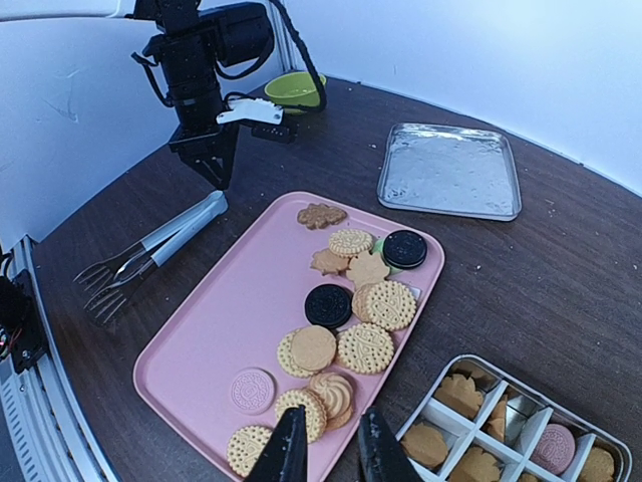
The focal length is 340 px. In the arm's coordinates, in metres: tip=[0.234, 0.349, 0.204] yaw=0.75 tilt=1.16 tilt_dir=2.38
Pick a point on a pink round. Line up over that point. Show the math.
Pink round: pixel (253, 386)
Spot straight below the gripper: (361, 465)
Offset right in the image ≈ -0.093 m
Offset up in the image ≈ 0.072 m
Image right, in the arm's axes = (cos(yaw), sin(yaw)) = (cos(0.75), sin(0.75)) = (0.732, 0.682)
Image up, in the arm's axes = (-sin(yaw), cos(yaw)) = (-0.682, 0.732)
Move = offset right × image right + offset up × image up = -0.093 × (0.732, 0.682) + 0.072 × (-0.682, 0.732) = (-0.117, -0.011) m
New position = tip + move = (0.234, 0.349) + (-0.117, -0.011) = (0.117, 0.338) m
Length of the move = √((-0.117)² + (-0.011)²) = 0.118 m
Already lined up (within 0.02 m)? 0.118 ≥ 0.02, so no
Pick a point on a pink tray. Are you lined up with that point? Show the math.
Pink tray: pixel (228, 328)
Spot straight below the gripper: (361, 465)
Offset right in the image ≈ -0.127 m
Offset up in the image ≈ 0.133 m
Image right, in the arm's axes = (cos(yaw), sin(yaw)) = (cos(0.75), sin(0.75)) = (0.732, 0.682)
Image up, in the arm's axes = (-sin(yaw), cos(yaw)) = (-0.682, 0.732)
Move = offset right × image right + offset up × image up = -0.127 × (0.732, 0.682) + 0.133 × (-0.682, 0.732) = (-0.184, 0.011) m
New position = tip + move = (0.234, 0.349) + (-0.184, 0.011) = (0.050, 0.360) m
Length of the move = √((-0.184)² + 0.011²) = 0.184 m
Lined up (within 0.02 m)? 0.184 ≥ 0.02, so no
